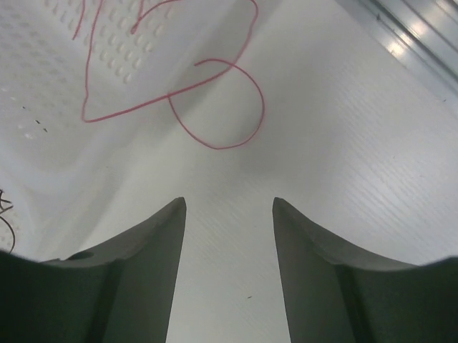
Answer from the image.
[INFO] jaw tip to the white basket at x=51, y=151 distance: 0.113 m
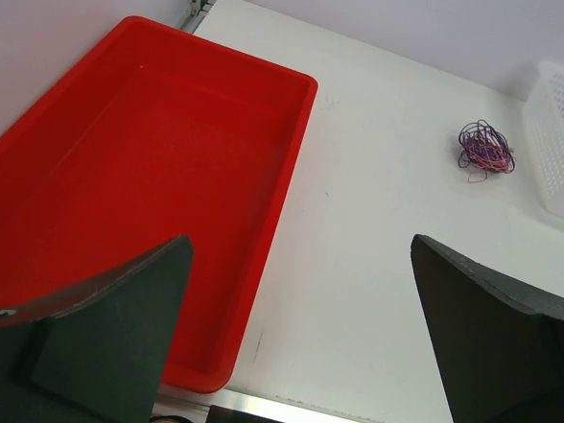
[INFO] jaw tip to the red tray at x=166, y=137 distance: 0.444 m
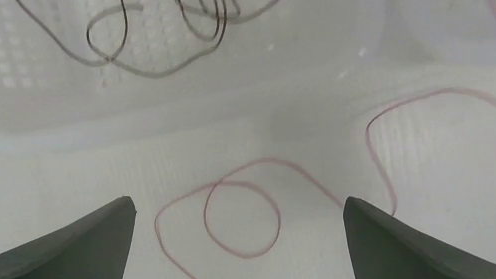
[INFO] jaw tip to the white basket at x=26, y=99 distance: 0.211 m
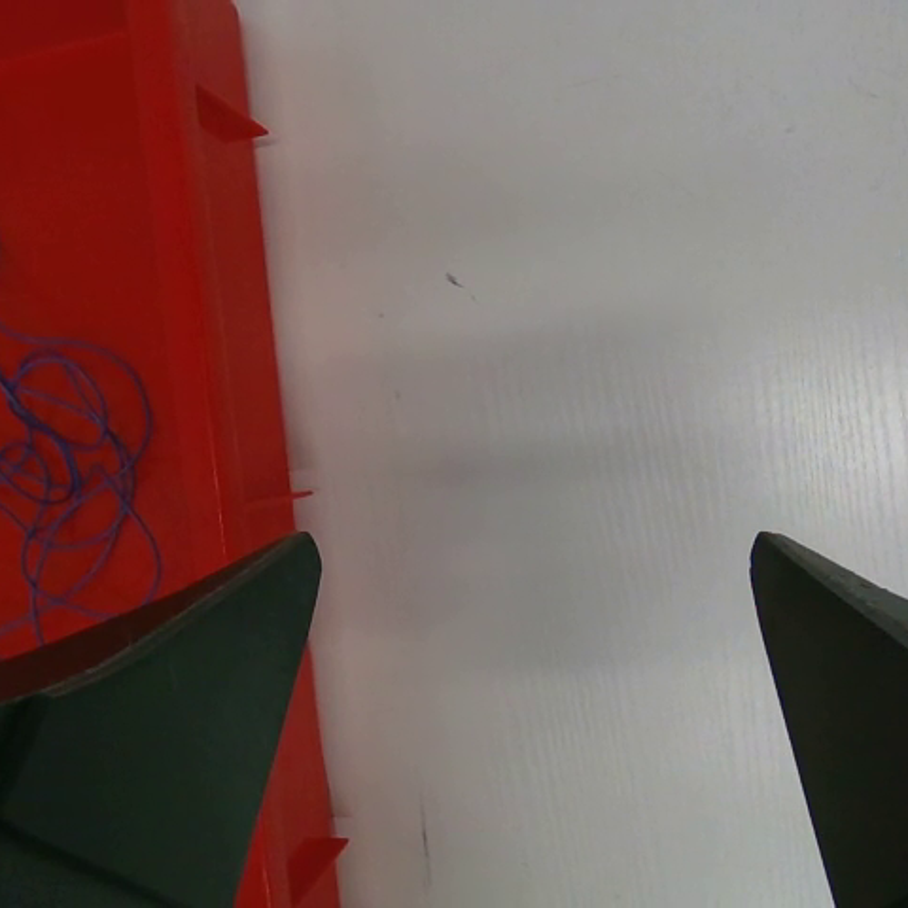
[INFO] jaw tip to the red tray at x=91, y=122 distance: 0.303 m
